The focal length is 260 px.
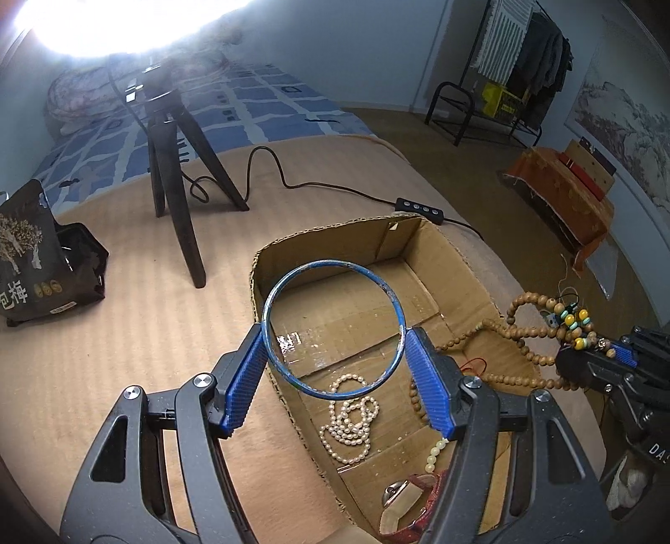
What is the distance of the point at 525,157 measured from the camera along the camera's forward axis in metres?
1.079

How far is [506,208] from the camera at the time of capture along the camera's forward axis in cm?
108.0

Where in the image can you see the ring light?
(104,25)

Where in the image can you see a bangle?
(332, 329)

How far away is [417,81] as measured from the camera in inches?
59.46

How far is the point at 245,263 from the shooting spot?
25.0cm

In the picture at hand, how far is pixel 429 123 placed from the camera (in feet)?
5.316

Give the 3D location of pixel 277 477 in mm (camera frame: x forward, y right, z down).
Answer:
(136, -43, 155)

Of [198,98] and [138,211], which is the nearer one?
[138,211]

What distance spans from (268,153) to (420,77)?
1.801 metres

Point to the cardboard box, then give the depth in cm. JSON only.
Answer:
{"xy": [465, 271], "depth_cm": 20.8}

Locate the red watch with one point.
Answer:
[413, 512]

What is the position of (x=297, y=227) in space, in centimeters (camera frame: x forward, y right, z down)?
(29.1, -4.4, -4.2)

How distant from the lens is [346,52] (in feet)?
3.851

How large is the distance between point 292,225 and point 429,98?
80.47 inches

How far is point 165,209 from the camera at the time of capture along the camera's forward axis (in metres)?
0.277

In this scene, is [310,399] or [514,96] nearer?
[310,399]

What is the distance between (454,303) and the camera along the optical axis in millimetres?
225

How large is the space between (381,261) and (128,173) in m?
0.455

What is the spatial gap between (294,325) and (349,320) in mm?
47

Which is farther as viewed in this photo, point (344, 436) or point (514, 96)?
point (514, 96)
